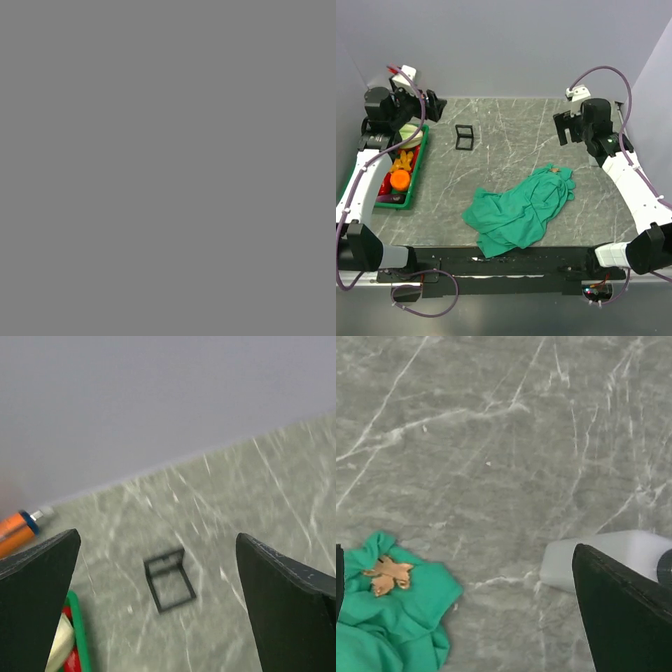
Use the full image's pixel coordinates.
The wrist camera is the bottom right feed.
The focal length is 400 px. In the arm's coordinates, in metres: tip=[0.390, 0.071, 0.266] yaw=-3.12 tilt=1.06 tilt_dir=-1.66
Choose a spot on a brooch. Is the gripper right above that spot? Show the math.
Brooch: at (389, 574)
Where the gripper would land: (420, 565)
Error right in the picture ≈ -0.029 m
Error up in the picture ≈ -0.009 m
Picture right, in the arm's axes = (cos(yaw), sin(yaw)) = (cos(-3.12), sin(-3.12)) = (-1.000, -0.022)
Picture up, in the arm's axes = (-sin(yaw), cos(yaw)) = (0.022, -1.000)
Move = error right × picture right + error up × picture up = -0.029 × (-1.000, -0.022) + (-0.009) × (0.022, -1.000) = (0.029, 0.010) m
Goal = tip + move = (0.390, 0.071) + (0.029, 0.010) = (0.419, 0.081) m
Length of the move = √(0.029² + 0.010²) = 0.031 m
Lined up (within 0.02 m)? 0.031 ≥ 0.02, so no
